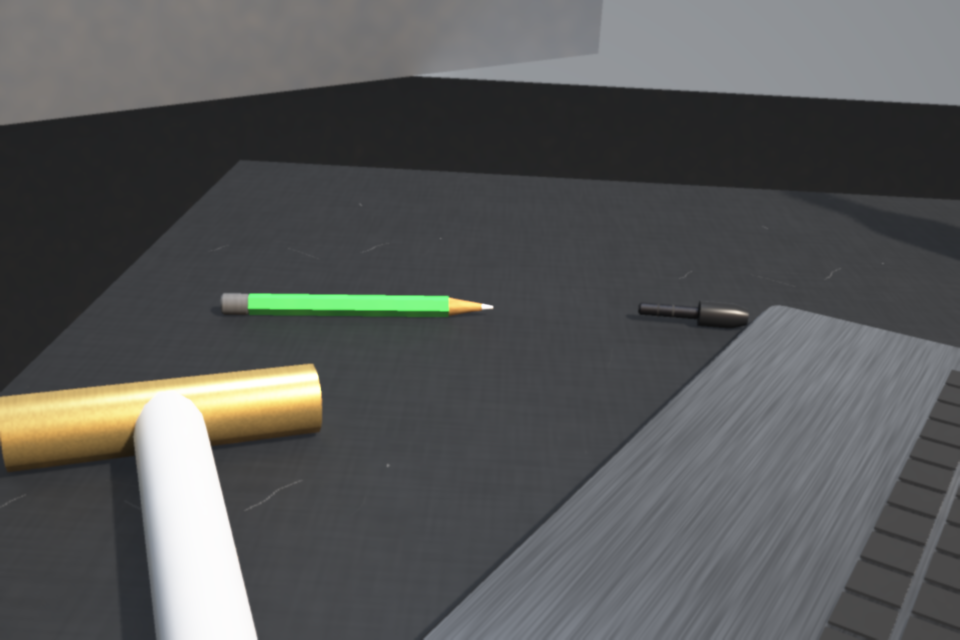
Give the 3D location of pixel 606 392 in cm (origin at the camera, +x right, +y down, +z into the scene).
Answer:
(5.5, 3.1, 44.7)

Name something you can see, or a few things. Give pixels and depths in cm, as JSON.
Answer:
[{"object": "plug", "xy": [702, 314], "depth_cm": 51.3}]

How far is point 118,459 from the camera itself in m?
0.377

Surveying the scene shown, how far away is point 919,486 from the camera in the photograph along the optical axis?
1.191 ft

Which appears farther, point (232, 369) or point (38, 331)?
point (38, 331)

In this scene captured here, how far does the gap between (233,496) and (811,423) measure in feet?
0.722

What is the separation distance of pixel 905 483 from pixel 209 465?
23.9cm

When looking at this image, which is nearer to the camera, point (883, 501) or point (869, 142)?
point (883, 501)

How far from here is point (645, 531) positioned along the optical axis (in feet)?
1.081

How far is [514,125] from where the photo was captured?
13.365ft

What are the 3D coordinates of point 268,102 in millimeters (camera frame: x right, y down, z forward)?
(-871, -895, 4259)

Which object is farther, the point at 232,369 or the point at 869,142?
the point at 869,142

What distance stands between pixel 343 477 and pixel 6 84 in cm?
375.7

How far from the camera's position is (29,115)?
3.736 m

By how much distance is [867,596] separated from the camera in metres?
0.304

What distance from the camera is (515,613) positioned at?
11.39 inches

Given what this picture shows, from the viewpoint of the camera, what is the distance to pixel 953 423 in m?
0.407

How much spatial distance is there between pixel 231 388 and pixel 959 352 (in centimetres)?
32.5
